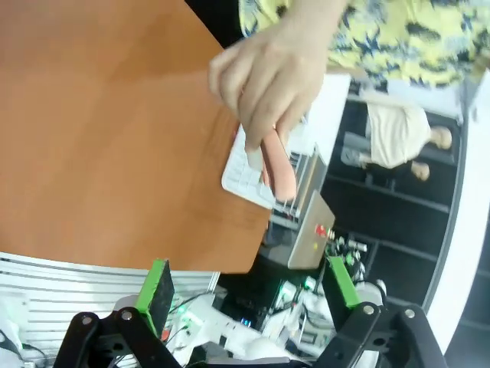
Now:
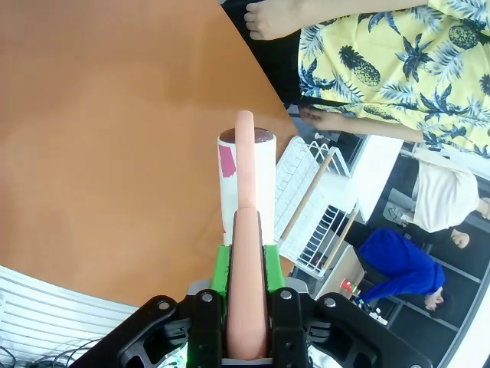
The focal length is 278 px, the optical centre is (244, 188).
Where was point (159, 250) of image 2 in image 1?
[157, 212]
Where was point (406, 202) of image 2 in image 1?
[361, 142]
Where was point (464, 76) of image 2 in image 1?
[389, 22]
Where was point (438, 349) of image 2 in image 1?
[422, 279]
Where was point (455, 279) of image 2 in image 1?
[425, 211]
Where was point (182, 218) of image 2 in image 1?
[171, 180]
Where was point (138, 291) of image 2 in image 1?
[146, 254]
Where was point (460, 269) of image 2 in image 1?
[427, 200]
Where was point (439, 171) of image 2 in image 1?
[387, 109]
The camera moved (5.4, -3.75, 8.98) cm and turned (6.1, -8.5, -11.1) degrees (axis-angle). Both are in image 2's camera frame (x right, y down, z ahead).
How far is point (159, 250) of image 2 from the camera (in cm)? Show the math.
Same point in image 1: (157, 212)
Lens distortion: small
With the camera's turn undone = (157, 212) rotated by (-6.1, 8.5, 11.1) degrees = (194, 228)
Shift in x = 194 - 159 = 35 px
Pixels from centre = 194 - 244 = -50 px
Depth = (focal length · move right - pixels from centre · move ahead) / shift = (278 · 5.4 - (-50) · 8.98) / 35 = (1501.2 - (-449)) / 35 = 1950.2 / 35 = 55.7 cm
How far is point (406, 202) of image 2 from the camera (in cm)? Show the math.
Same point in image 1: (361, 142)
Lens distortion: too large to triangulate
Depth ≈ 237.0 cm
